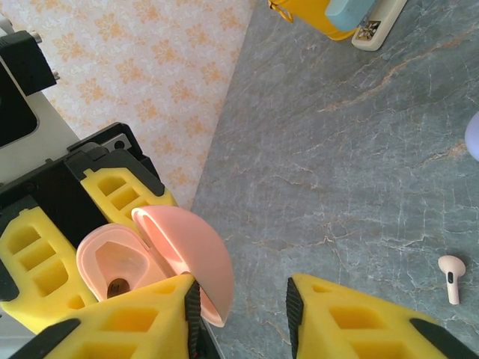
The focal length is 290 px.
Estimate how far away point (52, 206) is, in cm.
14.0
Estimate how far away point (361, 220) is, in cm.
28.8
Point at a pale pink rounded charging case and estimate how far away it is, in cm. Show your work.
Location: (178, 243)
Edge pixels: (82, 241), (233, 274)
Size in the image = √((233 - 82)² + (274 - 241)²) = 155 px
True size ≈ 4.9 cm
Distance from the camera = focal length · true size / size in the image = 290 · 4.9 / 155 = 9.2 cm
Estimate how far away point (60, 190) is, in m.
0.141
